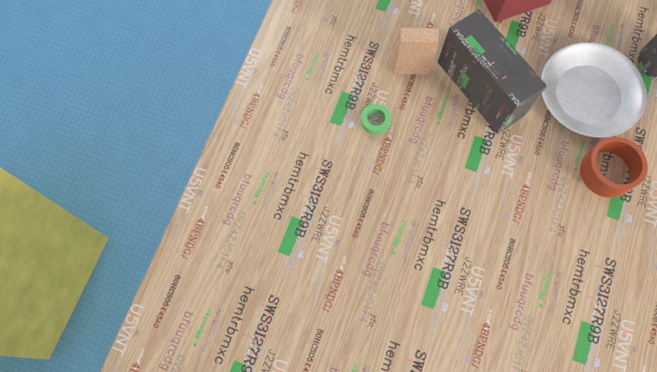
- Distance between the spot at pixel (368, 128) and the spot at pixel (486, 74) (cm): 21.6 centimeters
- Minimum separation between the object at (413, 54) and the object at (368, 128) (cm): 7.5 centimeters
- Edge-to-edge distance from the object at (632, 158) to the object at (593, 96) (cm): 0.9 centimeters
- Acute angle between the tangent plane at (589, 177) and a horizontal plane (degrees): 90 deg
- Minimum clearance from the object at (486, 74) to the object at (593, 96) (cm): 3.1 centimeters
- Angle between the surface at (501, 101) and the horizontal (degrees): 90 deg
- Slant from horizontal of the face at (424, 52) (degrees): 90 deg
